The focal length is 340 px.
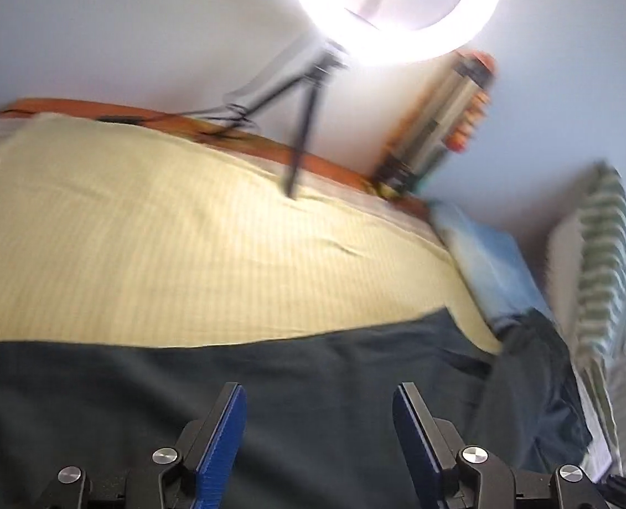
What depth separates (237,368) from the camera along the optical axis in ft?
0.79

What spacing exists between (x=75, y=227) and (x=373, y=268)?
1.126 ft

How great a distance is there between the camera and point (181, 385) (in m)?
0.21

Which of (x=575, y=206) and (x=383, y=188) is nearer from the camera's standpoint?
(x=383, y=188)

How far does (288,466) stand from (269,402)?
50 mm

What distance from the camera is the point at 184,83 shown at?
45.3cm

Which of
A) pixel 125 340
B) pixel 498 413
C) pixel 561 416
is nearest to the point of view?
pixel 125 340

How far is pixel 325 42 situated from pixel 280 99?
149mm

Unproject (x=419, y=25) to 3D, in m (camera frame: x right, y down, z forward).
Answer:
(0.144, -0.331, 0.386)

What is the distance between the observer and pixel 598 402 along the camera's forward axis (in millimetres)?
543

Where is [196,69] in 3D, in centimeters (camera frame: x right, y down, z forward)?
(-17.5, -28.6, 44.2)

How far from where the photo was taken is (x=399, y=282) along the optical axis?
0.43 m

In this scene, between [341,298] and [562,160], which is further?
[562,160]

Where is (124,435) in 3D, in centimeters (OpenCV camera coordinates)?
(-12.0, 10.8, 16.6)

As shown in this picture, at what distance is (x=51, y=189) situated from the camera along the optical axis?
27.4 cm

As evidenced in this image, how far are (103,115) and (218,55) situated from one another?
0.631ft

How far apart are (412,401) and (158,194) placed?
0.33 meters

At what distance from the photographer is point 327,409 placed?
250 millimetres

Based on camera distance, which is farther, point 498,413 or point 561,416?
point 561,416

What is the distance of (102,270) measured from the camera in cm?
24.6

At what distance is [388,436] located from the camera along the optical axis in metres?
0.25

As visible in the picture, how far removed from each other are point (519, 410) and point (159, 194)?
47.7cm

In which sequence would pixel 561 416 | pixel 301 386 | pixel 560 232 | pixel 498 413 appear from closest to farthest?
pixel 301 386 → pixel 498 413 → pixel 561 416 → pixel 560 232
